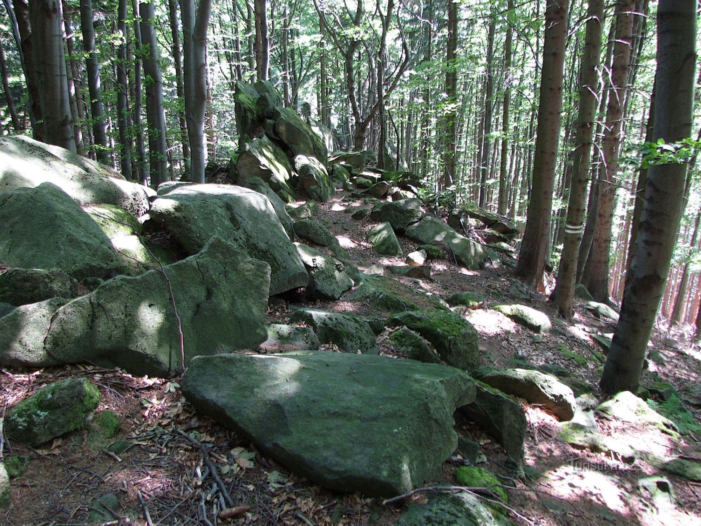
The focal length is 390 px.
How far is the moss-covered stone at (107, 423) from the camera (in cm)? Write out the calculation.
Edge pixels: (96, 417), (117, 432)
Real size ≈ 16.7 cm
Size in pixels = √((117 − 96)² + (432 − 417)²) = 26 px
Distance = focal length × real size / size in pixels = 390 × 16.7 / 26 = 250.5 cm
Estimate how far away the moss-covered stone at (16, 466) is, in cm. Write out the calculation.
Edge pixels: (3, 463), (29, 463)
Real size ≈ 13.5 cm
Size in pixels = 29 − 3 = 26 px
Distance = focal length × real size / size in pixels = 390 × 13.5 / 26 = 202.5 cm
